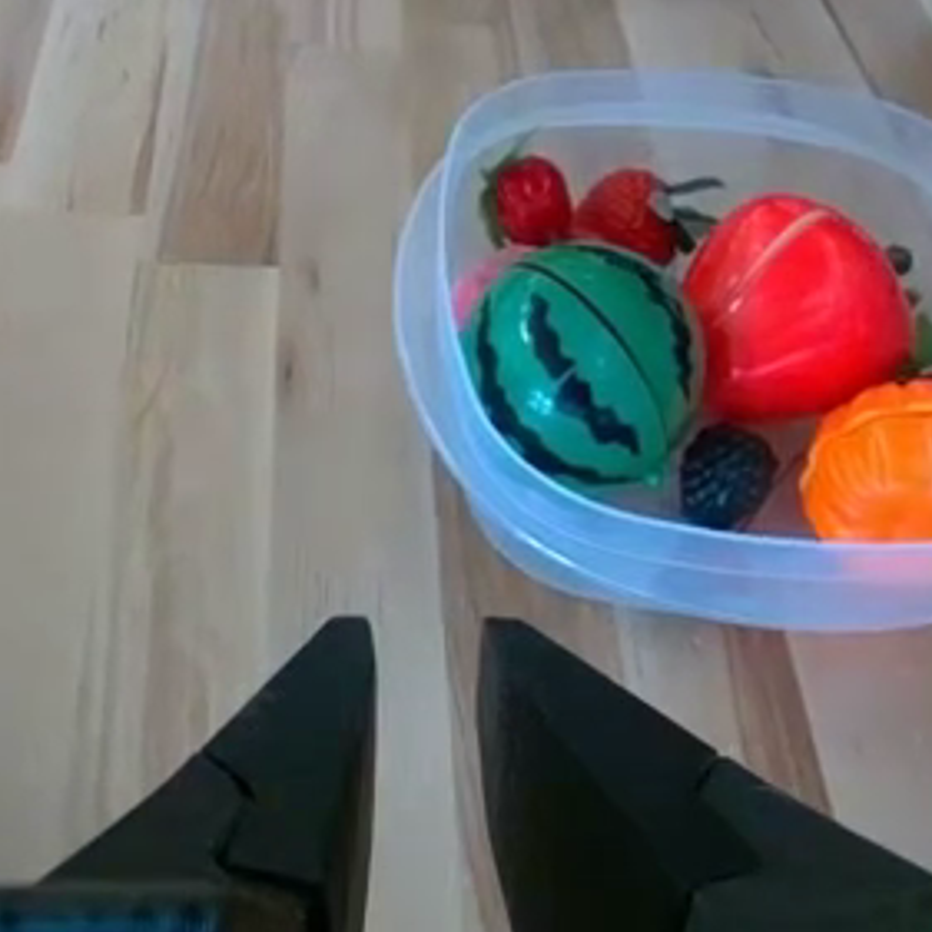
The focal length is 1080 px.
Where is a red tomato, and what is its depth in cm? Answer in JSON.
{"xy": [800, 303], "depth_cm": 25.4}
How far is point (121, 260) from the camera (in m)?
0.33
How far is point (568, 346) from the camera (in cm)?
23.3
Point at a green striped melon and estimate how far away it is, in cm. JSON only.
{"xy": [582, 356], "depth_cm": 23.2}
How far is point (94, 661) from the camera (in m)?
0.26
